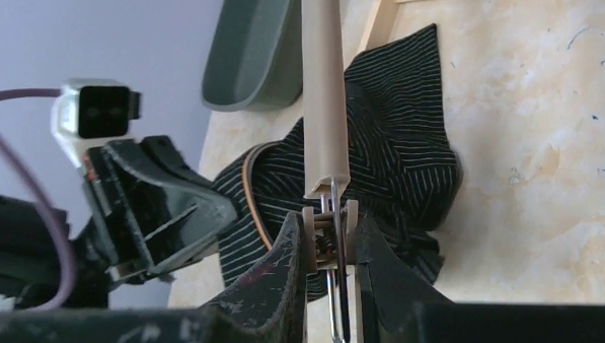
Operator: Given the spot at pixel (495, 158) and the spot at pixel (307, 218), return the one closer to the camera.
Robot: That's the spot at pixel (307, 218).
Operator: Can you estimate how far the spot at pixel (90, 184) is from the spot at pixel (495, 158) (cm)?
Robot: They're about 28.5 cm apart.
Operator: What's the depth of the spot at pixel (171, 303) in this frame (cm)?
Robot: 80.2 cm.
